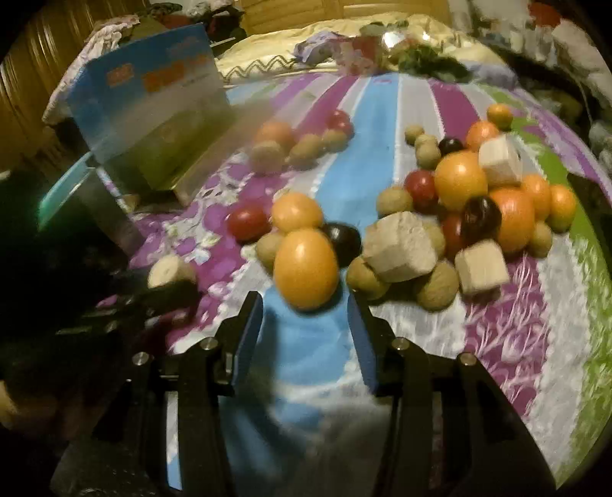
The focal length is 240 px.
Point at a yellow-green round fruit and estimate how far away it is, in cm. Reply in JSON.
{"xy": [362, 280], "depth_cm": 11.3}
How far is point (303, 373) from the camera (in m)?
0.105
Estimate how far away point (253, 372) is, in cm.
11.0
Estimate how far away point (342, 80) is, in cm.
41.2
